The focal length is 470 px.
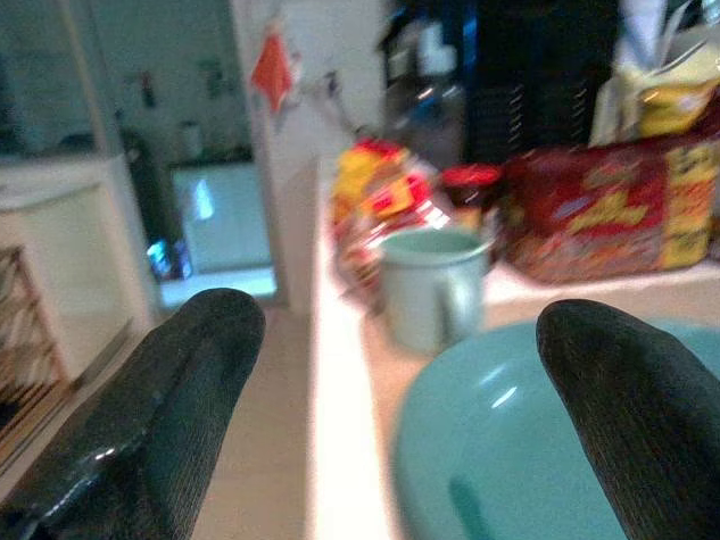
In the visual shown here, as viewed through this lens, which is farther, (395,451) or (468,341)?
(468,341)

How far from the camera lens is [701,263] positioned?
1.478ft

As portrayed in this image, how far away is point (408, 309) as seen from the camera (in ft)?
1.061

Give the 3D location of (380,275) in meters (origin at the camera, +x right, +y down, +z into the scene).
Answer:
(0.015, 0.004, 0.343)

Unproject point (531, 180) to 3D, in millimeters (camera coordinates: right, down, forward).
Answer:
(156, -82, 417)

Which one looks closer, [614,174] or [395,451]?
[395,451]

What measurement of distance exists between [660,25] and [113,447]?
773mm

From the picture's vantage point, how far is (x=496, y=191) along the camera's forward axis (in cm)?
45.7

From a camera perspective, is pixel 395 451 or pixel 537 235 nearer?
pixel 395 451

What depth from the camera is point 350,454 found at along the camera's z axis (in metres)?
0.247

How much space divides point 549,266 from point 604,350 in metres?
0.374

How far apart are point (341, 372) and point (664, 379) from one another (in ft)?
0.892

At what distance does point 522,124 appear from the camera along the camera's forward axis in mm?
591

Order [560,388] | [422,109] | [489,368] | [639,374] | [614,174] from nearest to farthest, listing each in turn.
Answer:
[639,374], [560,388], [489,368], [614,174], [422,109]

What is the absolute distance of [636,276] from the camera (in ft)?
1.424

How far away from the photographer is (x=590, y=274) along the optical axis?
16.86 inches

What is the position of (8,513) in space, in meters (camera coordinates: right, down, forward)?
(-0.038, 0.026, 0.050)

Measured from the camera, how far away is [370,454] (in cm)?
24.5

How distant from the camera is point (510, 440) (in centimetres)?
23.3

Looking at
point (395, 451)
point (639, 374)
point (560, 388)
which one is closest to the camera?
point (639, 374)

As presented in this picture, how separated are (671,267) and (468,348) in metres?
0.290

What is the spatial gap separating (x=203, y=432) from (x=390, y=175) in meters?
0.339
